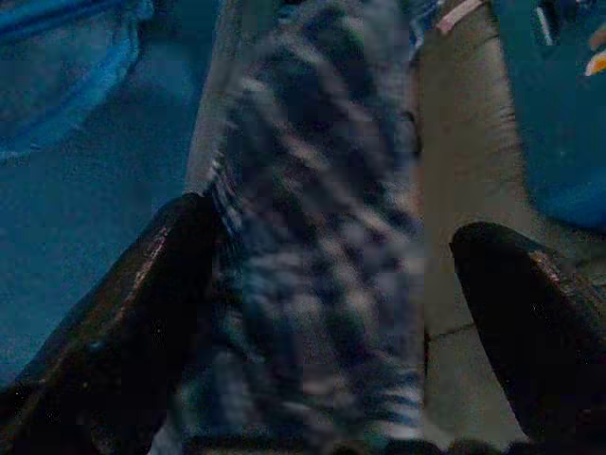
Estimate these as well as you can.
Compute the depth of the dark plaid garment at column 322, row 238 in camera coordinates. 8.3 centimetres
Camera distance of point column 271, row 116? 8.6 centimetres
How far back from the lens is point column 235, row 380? 8.0 centimetres
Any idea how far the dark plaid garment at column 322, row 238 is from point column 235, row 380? 3.5 centimetres
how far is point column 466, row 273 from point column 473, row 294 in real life 0.7 centimetres
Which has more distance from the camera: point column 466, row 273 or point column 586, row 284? Point column 466, row 273
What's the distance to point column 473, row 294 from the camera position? 9.7 centimetres
